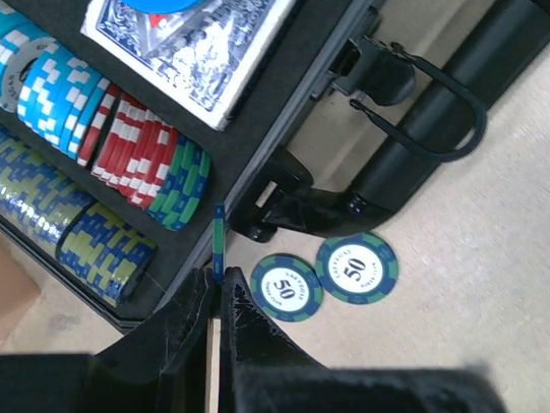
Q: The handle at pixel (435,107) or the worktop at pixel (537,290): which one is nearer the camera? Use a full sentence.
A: Between the handle at pixel (435,107) and the worktop at pixel (537,290), the one closer to the camera is the handle.
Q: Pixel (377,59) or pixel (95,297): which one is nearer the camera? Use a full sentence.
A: Between pixel (377,59) and pixel (95,297), the one closer to the camera is pixel (377,59).
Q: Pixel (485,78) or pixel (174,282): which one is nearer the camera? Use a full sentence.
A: Between pixel (485,78) and pixel (174,282), the one closer to the camera is pixel (485,78).
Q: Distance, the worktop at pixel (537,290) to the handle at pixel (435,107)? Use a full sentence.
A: As the crow flies, the worktop at pixel (537,290) to the handle at pixel (435,107) is 9.9 cm.
